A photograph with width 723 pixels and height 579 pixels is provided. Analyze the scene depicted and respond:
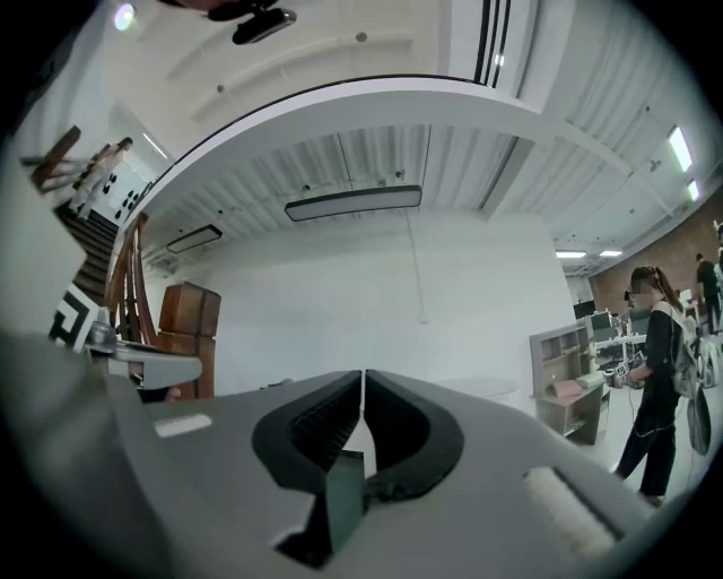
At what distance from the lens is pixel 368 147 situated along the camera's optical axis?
3.818 feet

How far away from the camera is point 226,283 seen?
198.0 centimetres

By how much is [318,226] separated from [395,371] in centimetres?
183.2

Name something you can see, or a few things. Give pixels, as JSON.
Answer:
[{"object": "person", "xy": [656, 385]}]

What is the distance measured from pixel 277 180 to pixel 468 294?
216.5 centimetres

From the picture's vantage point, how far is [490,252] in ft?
5.242

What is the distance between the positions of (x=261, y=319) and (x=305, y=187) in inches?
58.73

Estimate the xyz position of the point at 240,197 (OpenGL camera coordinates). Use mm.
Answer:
(-1343, 975, -1487)

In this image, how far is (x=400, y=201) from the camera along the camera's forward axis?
129.7cm

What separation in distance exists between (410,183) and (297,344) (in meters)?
1.956

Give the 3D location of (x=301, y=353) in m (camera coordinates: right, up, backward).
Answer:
(-0.614, -0.656, -1.556)

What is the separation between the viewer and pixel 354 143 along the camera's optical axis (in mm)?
1120

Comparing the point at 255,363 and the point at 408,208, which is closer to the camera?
the point at 255,363

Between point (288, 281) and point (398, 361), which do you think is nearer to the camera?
point (398, 361)

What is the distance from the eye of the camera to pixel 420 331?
1.468 meters

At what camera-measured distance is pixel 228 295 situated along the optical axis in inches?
75.20

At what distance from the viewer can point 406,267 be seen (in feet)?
5.513
